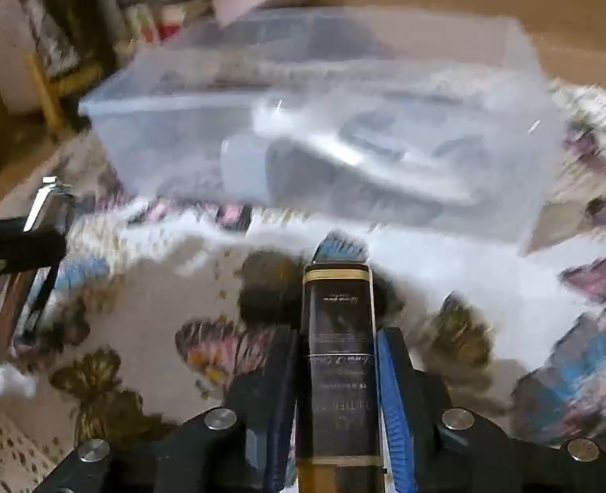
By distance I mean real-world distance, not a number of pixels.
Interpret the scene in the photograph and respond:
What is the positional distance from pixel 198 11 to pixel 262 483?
396 mm

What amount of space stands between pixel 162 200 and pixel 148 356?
11.3 centimetres

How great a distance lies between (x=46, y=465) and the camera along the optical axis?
140mm

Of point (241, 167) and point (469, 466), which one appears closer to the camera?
point (469, 466)

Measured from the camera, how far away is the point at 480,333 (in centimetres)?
16.5

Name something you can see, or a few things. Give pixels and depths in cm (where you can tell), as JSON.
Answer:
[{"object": "dark rectangular lighter", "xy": [339, 386], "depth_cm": 10.5}, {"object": "clear plastic box", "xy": [331, 124]}]

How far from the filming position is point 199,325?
18.8 cm

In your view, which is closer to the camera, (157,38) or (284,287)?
(284,287)

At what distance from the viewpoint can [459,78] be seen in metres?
0.30

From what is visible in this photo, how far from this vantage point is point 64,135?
0.38 metres

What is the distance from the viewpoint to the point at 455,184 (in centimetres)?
18.1

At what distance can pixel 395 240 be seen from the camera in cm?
20.9

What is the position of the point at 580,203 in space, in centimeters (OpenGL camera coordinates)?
(16.4, 2.6, -20.7)

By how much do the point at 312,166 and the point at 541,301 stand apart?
128mm

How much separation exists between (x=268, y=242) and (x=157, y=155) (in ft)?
0.28

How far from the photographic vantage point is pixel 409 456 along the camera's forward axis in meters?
0.07

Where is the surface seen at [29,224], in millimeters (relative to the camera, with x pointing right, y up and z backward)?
(-138, 10, -177)

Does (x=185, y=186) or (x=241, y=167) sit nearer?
(x=241, y=167)
